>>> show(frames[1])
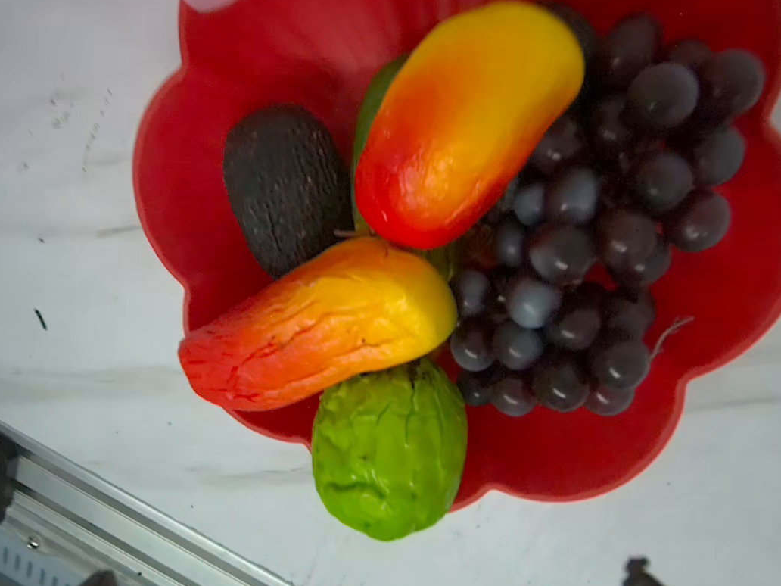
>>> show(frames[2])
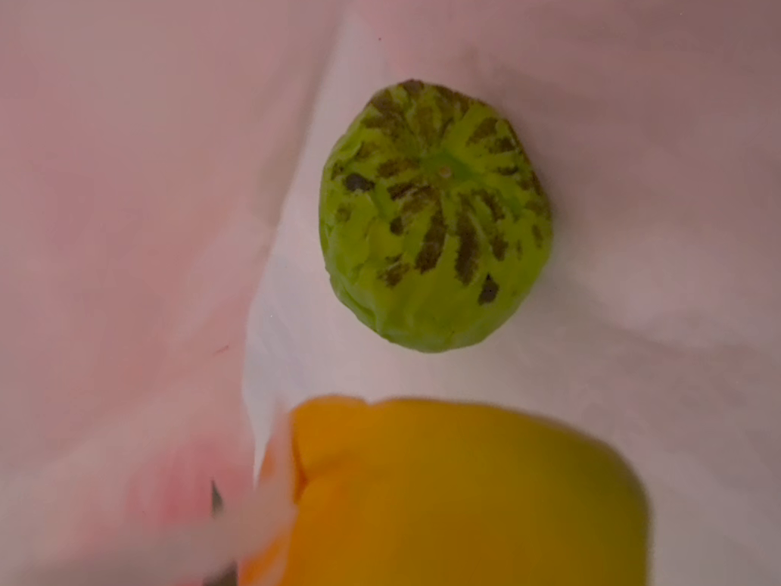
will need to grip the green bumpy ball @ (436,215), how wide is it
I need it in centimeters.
6.2cm
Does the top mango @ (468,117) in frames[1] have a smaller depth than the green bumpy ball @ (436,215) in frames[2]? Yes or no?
no
